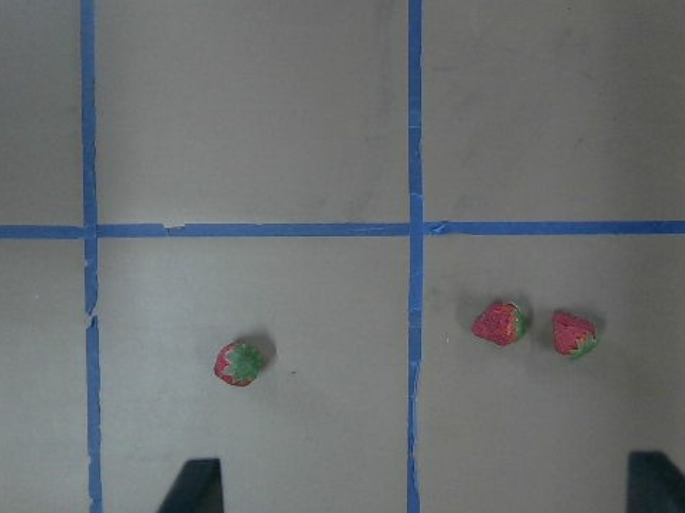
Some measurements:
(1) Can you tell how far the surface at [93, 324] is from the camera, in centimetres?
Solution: Approximately 51.0 centimetres.
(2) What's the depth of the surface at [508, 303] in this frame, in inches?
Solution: Approximately 19.6 inches.
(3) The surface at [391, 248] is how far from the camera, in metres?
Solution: Approximately 0.500 metres.
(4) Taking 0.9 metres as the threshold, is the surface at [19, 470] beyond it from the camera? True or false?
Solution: False.
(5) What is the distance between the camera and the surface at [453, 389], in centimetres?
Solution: Approximately 50.8 centimetres.
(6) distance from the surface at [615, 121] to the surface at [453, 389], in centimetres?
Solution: Approximately 23.6 centimetres.
